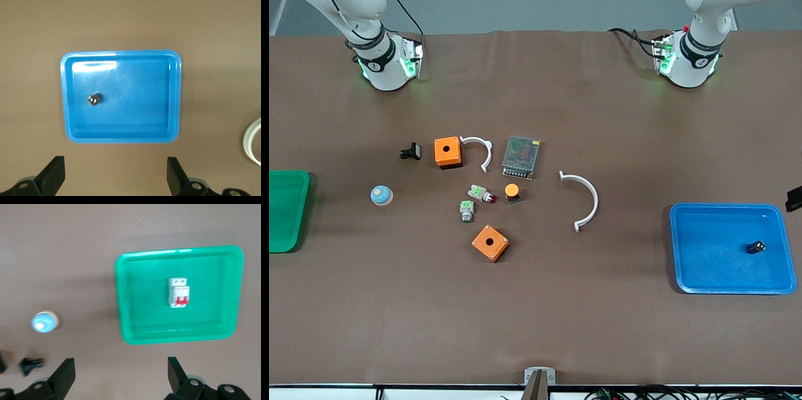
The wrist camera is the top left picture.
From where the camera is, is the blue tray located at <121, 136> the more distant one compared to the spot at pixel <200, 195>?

Yes.

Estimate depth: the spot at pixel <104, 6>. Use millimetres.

About 480 mm.

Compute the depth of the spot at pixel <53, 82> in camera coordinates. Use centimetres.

About 51.2 cm.

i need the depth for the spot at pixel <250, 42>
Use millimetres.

About 496 mm.

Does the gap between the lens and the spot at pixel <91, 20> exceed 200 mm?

Yes.

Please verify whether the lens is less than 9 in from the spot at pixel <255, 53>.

No.

